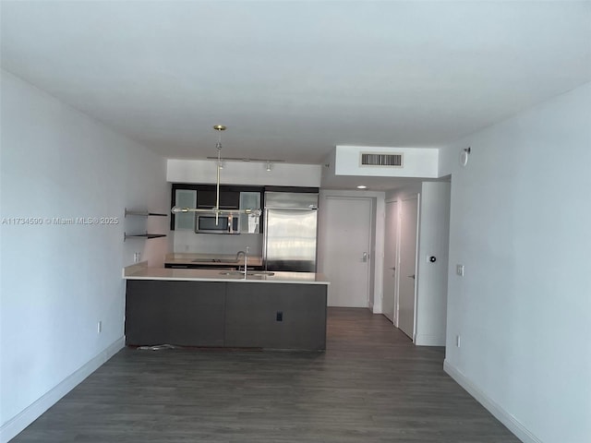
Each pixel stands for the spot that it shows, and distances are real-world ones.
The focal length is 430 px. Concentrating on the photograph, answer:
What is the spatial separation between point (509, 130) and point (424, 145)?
52.4 inches

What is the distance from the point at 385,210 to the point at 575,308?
15.9ft

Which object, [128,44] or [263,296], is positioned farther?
[263,296]

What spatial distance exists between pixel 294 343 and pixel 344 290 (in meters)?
2.73

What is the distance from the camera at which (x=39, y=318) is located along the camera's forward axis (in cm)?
321

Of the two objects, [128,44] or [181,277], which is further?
[181,277]

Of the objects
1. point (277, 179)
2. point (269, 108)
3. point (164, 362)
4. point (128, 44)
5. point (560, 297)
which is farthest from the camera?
point (277, 179)

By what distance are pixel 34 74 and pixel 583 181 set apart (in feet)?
11.2

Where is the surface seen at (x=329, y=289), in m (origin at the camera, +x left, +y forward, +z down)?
(-0.60, 7.75, 1.21)

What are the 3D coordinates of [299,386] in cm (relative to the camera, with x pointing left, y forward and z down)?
(-4, 402, 152)

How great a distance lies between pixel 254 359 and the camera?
480cm

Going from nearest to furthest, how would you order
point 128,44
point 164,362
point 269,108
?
point 128,44, point 269,108, point 164,362

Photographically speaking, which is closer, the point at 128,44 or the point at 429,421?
the point at 128,44

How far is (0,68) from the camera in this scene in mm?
2643

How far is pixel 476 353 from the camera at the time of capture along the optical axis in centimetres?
389

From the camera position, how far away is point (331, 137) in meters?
4.41

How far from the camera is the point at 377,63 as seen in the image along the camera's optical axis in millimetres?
2344

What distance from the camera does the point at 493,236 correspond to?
364cm

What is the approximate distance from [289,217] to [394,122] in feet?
11.1

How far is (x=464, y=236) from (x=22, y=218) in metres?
3.73

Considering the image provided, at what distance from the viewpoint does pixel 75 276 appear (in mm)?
3770

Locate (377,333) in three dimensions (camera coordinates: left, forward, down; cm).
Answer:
(-114, 604, 156)

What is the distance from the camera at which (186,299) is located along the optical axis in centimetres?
516
